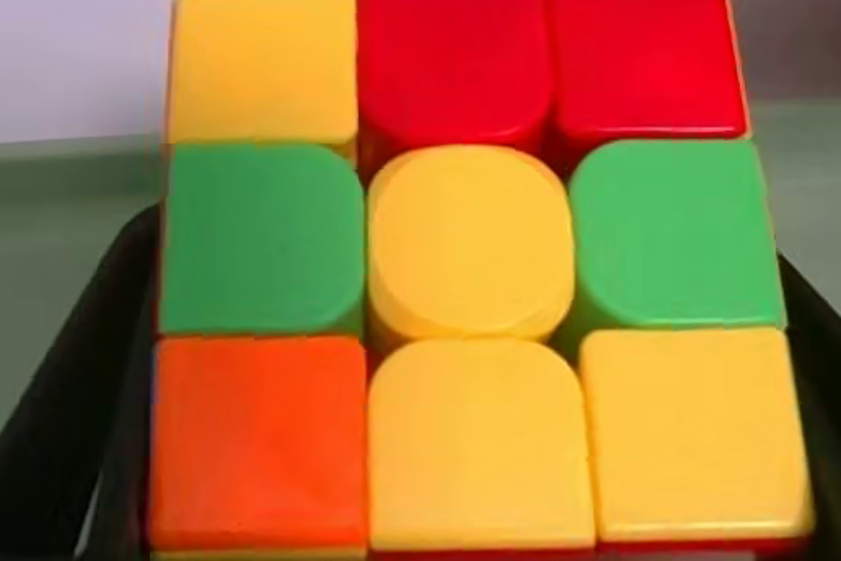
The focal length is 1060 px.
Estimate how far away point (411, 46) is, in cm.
10.7
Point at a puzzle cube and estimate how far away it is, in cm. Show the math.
Position in the image: (419, 462)
Opposite edges: (160, 298), (778, 289)
Span in pixels = √((778 − 160)² + (298 − 289)²) = 618 px
Real span ≈ 5.7 cm
Depth = focal length × real span / span in pixels = 1060 × 5.7 / 618 = 9.8 cm
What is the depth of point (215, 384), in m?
0.093
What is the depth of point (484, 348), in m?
0.095
